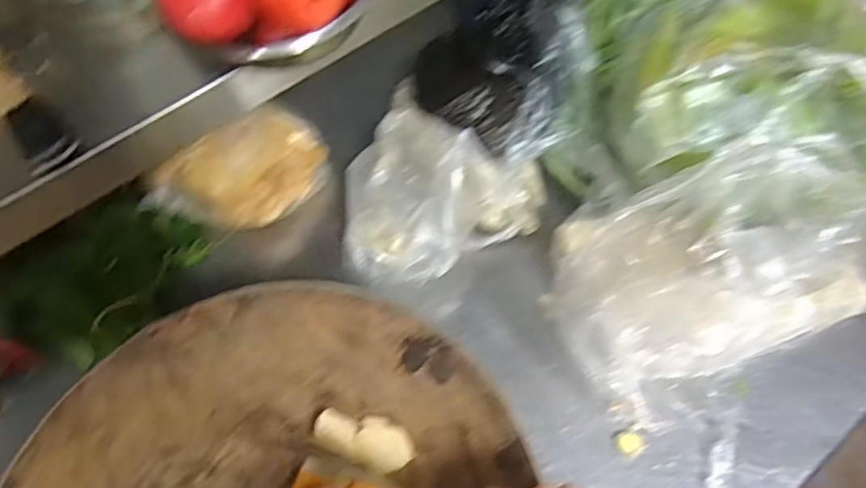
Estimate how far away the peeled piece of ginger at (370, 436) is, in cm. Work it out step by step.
Opposite edges: (317, 416), (412, 459)
Actual size ≈ 9.0 cm
Apparent size = √((412 - 317)² + (459 - 416)²) = 104 px
Focal length ≈ 600 px
Distance = focal length × actual size / apparent size = 600 × 9.0 / 104 = 51.9 cm
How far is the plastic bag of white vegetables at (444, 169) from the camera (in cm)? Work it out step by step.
Opposite edges: (379, 122), (536, 230)
Actual size ≈ 21.4 cm
Apparent size = √((536 - 379)² + (230 - 122)²) = 191 px
Distance = focal length × actual size / apparent size = 600 × 21.4 / 191 = 67.2 cm
